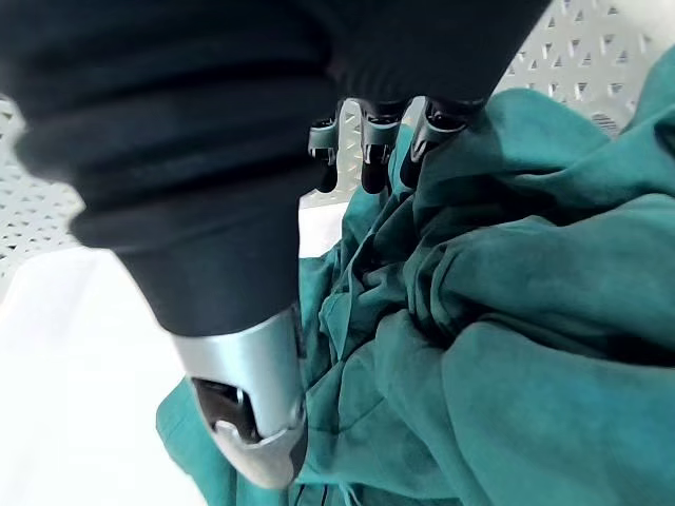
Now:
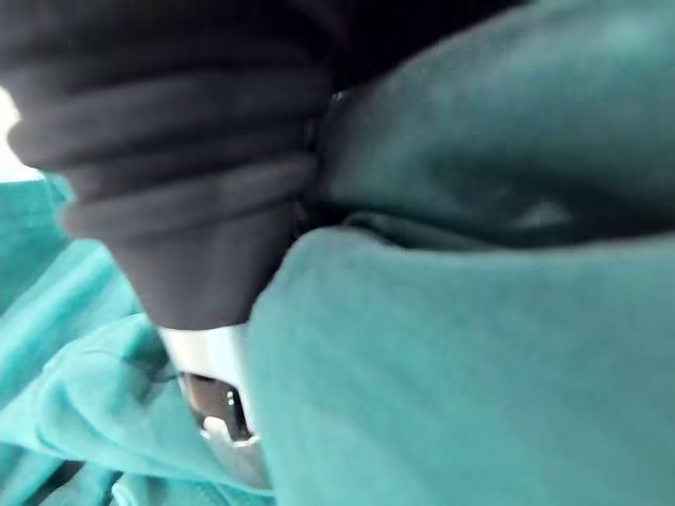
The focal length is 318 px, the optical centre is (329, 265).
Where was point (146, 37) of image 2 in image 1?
on the gripper
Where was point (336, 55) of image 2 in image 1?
on the gripper
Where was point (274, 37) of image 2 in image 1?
on the gripper
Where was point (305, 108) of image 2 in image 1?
on the gripper
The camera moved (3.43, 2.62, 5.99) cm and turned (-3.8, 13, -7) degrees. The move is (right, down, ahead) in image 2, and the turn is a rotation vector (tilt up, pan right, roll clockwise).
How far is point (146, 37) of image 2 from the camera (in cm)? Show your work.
Same point in image 1: it moves with the camera, so can't triangulate
Depth by eye ≈ 3.0 cm
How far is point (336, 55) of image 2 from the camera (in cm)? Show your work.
Same point in image 1: it moves with the camera, so can't triangulate
Depth by eye ≈ 4.3 cm
